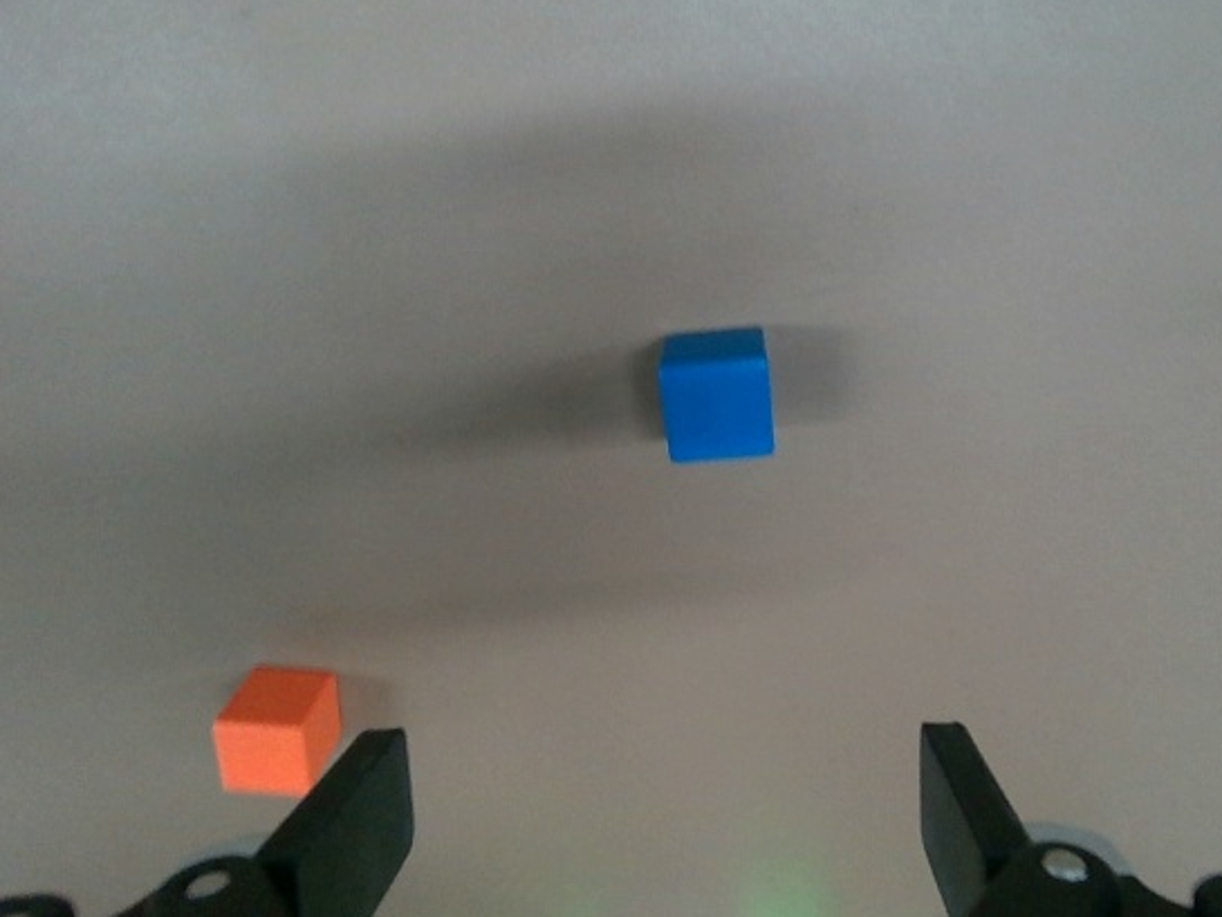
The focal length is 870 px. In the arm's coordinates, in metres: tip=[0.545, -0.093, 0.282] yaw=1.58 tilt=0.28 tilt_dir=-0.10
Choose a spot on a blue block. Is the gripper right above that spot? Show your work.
Blue block: pixel (714, 380)
Where the gripper would land: (711, 317)
Error right in the picture ≈ 0.003 m
Error up in the picture ≈ -0.016 m
Picture right, in the arm's axes = (cos(yaw), sin(yaw)) = (cos(1.58), sin(1.58)) = (-0.009, 1.000)
Picture up, in the arm's axes = (-sin(yaw), cos(yaw)) = (-1.000, -0.009)
Move = error right · picture right + error up · picture up = 0.003 · (-0.009, 1.000) + (-0.016) · (-1.000, -0.009) = (0.016, 0.003) m
Target = tip + move = (0.545, -0.093) + (0.016, 0.003) = (0.561, -0.090) m
Distance to move = √(0.016² + 0.003²) = 0.016 m
Lined up (within 0.02 m)? 0.016 < 0.02, so yes
